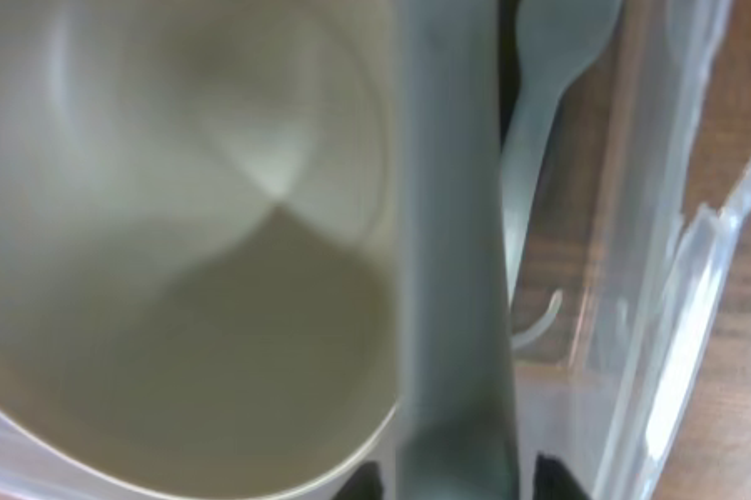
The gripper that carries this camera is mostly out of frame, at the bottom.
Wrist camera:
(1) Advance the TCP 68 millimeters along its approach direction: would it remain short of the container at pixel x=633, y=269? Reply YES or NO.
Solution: YES
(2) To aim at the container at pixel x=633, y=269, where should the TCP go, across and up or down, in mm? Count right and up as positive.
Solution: 63, 2
